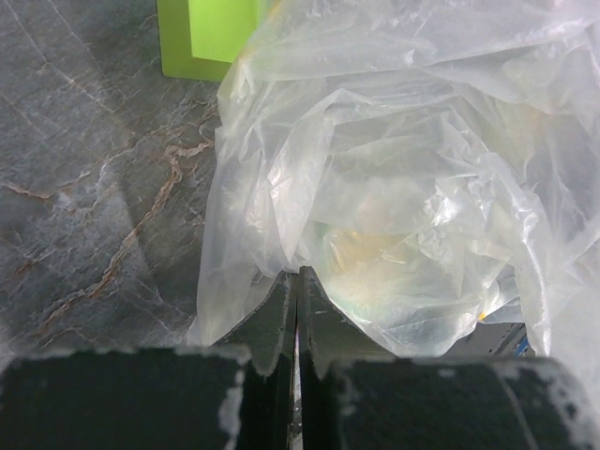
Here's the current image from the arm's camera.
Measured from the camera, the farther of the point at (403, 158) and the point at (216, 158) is the point at (403, 158).
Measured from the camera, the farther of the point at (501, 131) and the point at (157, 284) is the point at (501, 131).
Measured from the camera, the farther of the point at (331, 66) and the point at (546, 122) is the point at (546, 122).
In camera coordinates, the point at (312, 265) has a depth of 15.9 cm.
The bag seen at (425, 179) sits 16.9 cm from the camera.
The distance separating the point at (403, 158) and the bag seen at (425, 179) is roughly 1.3 cm.
